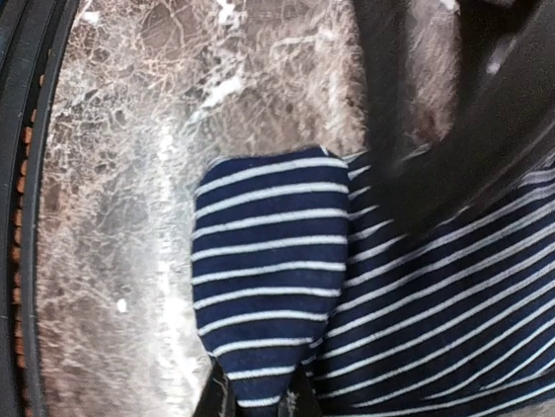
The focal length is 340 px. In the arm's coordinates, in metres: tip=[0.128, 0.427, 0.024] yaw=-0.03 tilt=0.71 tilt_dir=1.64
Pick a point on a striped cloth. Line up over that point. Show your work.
Striped cloth: pixel (447, 330)
Spot straight below the gripper: (258, 377)
Gap right in the image: about 0.062 m
Gap up in the image: about 0.014 m
Image right, in the arm's axes = (cos(yaw), sin(yaw)) = (cos(-0.03), sin(-0.03)) = (1.000, -0.030)
Image up, in the arm's axes = (-sin(yaw), cos(yaw)) = (0.030, 1.000)
Move = gap right * image right + gap up * image up = 0.062 * (1.000, -0.030) + 0.014 * (0.030, 1.000) = (0.062, 0.012) m
New position = tip + move = (0.128, 0.427) + (0.062, 0.012) = (0.190, 0.439) m
Length of the move = sqrt(0.062^2 + 0.012^2) = 0.063 m
Lined up before moving (within 0.02 m)? 0.063 >= 0.02, so no
